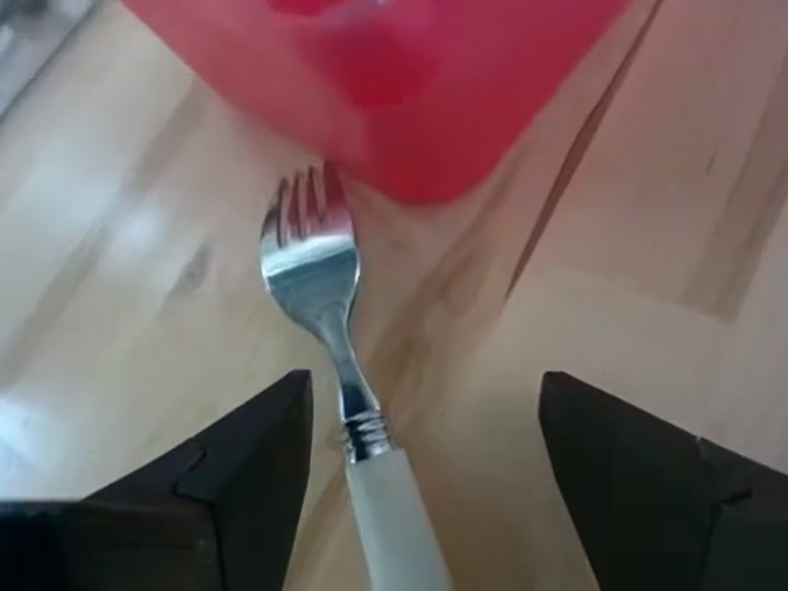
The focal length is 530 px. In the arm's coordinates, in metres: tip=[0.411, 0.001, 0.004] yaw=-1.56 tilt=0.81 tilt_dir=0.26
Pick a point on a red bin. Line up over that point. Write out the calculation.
Red bin: pixel (393, 82)
Where the gripper would land: (438, 405)
Offset right in the picture ~ 0.003 m
Offset up in the picture ~ 0.042 m
Picture right, in the arm's axes = (cos(yaw), sin(yaw)) = (cos(-1.56), sin(-1.56)) = (0.011, -1.000)
Picture up, in the arm's axes = (-sin(yaw), cos(yaw)) = (1.000, 0.011)
Move = offset right * picture right + offset up * picture up = 0.003 * (0.011, -1.000) + 0.042 * (1.000, 0.011) = (0.042, -0.003) m
Goal = tip + move = (0.411, 0.001) + (0.042, -0.003) = (0.453, -0.002) m
Length of the move = sqrt(0.042**2 + (-0.003)**2) = 0.042 m
Lined up before the move (within 0.02 m)? 0.042 >= 0.02, so no
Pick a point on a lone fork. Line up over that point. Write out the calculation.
Lone fork: pixel (348, 394)
Where the gripper would land: (438, 405)
Offset right in the picture ~ -0.020 m
Offset up in the picture ~ 0.003 m
Picture right, in the arm's axes = (cos(yaw), sin(yaw)) = (cos(-1.56), sin(-1.56)) = (0.011, -1.000)
Picture up, in the arm's axes = (-sin(yaw), cos(yaw)) = (1.000, 0.011)
Move = offset right * picture right + offset up * picture up = -0.020 * (0.011, -1.000) + 0.003 * (1.000, 0.011) = (0.003, 0.020) m
Goal = tip + move = (0.411, 0.001) + (0.003, 0.020) = (0.414, 0.021) m
Length of the move = sqrt(0.003**2 + 0.020**2) = 0.02022 m
Lined up before the move (within 0.02 m)? 0.02022 >= 0.02, so no
